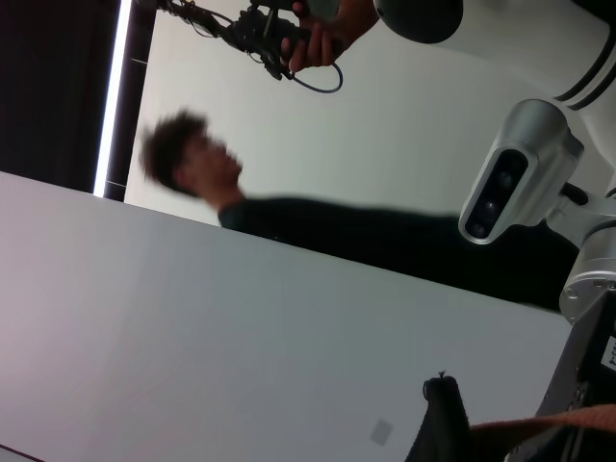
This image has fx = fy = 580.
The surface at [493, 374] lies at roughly 711 millimetres from the camera.
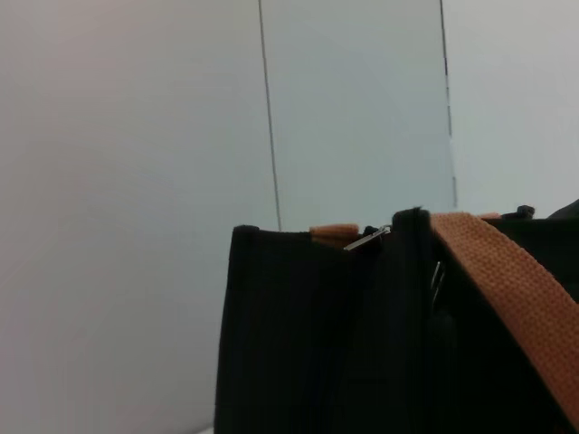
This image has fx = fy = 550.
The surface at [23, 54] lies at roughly 396 millimetres from the camera.
